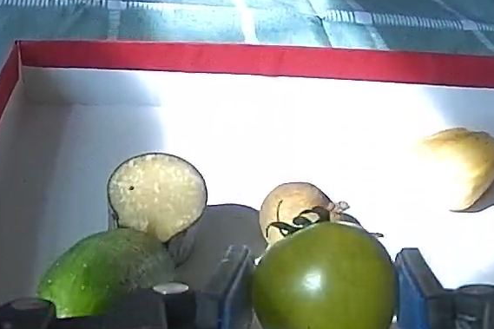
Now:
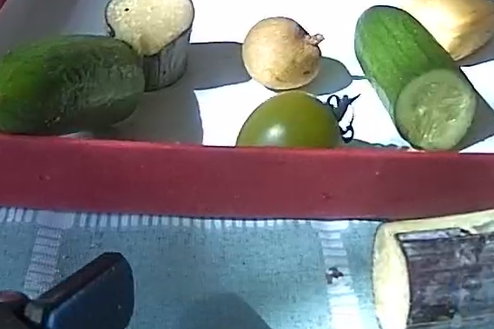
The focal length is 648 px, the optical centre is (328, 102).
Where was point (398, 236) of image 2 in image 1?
out of view
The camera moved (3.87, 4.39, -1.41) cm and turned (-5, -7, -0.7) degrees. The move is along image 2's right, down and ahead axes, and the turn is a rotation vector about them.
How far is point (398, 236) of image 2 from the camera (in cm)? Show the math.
Match in image 1: out of view, so can't triangulate
Depth ~ 16.6 cm
